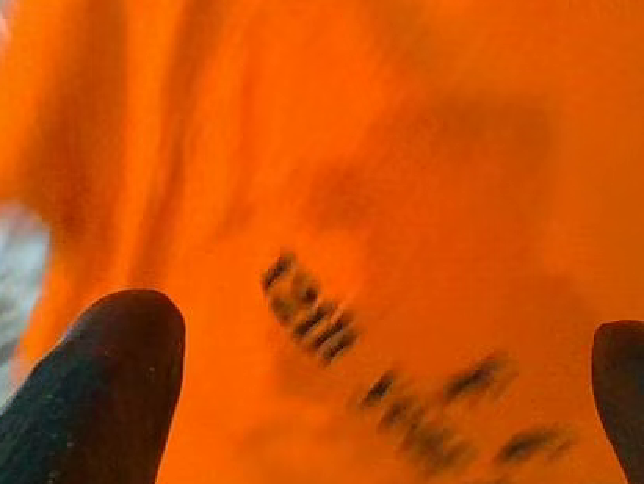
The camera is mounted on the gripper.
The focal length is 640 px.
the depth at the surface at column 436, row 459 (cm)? 25.6 cm or so.
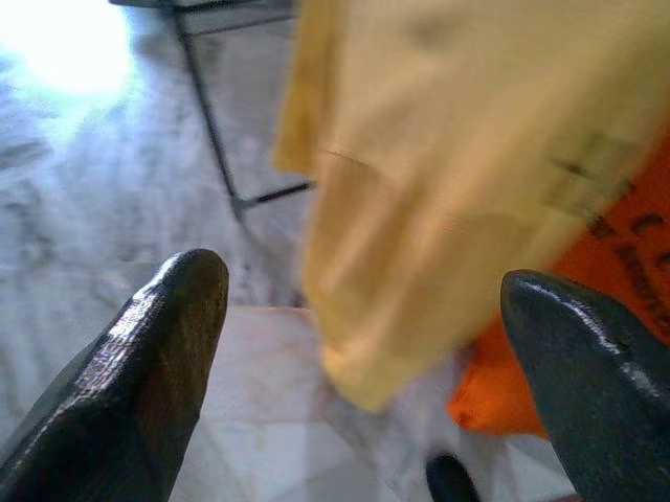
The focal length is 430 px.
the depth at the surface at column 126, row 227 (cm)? 88.9 cm or so.
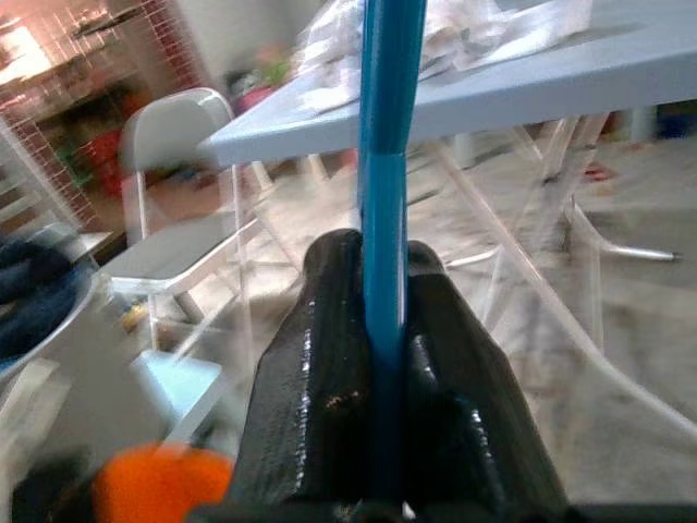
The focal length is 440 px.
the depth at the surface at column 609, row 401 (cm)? 88.4 cm or so.
